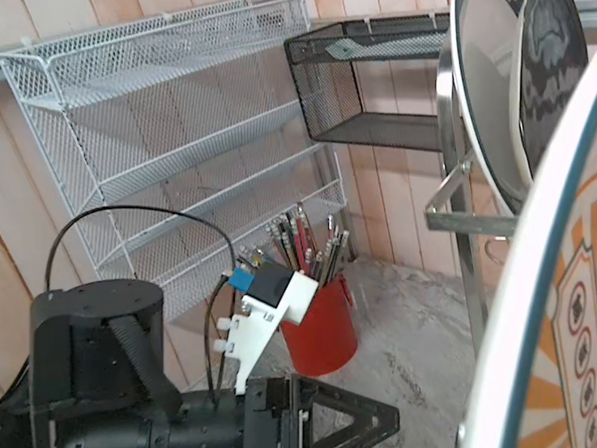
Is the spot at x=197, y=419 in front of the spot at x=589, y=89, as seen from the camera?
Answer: no
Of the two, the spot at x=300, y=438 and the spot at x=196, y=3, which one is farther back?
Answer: The spot at x=196, y=3, it's more distant.
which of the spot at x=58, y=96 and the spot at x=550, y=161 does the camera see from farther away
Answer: The spot at x=58, y=96 is farther.
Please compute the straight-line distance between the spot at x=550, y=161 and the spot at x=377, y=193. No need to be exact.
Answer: ~88 centimetres
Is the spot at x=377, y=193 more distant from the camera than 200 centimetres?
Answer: no
